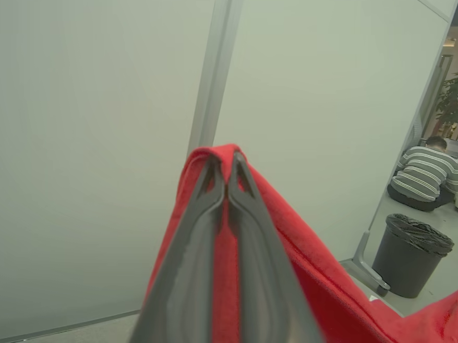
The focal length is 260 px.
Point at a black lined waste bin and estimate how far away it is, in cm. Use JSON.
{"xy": [410, 255], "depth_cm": 115.3}
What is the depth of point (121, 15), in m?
0.514
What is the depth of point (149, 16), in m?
0.538
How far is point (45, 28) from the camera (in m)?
0.464
